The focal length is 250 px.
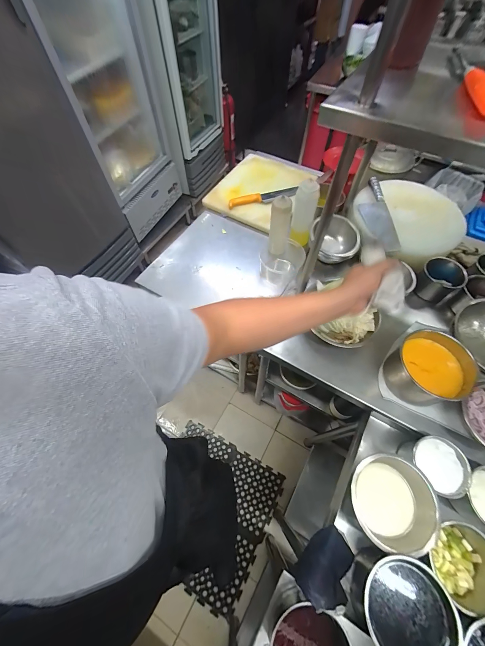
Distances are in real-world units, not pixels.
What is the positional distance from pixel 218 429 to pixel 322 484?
58.1 cm

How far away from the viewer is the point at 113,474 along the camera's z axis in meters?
0.17

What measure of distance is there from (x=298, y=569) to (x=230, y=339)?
0.54 m

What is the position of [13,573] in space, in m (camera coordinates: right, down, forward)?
(-0.119, 0.130, 0.132)

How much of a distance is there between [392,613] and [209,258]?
955mm

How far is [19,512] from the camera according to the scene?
12.6 centimetres

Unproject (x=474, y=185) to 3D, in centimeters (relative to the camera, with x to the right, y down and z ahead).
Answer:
(126.1, -74.9, 138.1)

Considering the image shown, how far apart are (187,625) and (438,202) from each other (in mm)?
1851

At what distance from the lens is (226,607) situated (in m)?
1.08

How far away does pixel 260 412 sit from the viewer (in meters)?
1.46

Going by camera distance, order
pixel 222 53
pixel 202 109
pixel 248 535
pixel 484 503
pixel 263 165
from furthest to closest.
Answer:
pixel 222 53 → pixel 202 109 → pixel 248 535 → pixel 263 165 → pixel 484 503

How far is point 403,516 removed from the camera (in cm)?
54.9

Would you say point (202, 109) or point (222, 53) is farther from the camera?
point (222, 53)

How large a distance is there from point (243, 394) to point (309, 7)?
2.75 metres

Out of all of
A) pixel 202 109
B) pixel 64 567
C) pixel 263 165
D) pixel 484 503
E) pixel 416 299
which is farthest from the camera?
pixel 202 109

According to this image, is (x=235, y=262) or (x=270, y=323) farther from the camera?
(x=235, y=262)

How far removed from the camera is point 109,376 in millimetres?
156

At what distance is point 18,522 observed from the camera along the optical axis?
0.13 meters

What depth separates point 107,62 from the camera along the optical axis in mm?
1037

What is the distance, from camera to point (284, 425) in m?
1.42

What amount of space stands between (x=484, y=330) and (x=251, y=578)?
1345 millimetres

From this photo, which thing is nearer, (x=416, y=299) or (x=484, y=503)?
(x=484, y=503)

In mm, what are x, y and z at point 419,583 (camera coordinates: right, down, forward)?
(332, 490, 478)
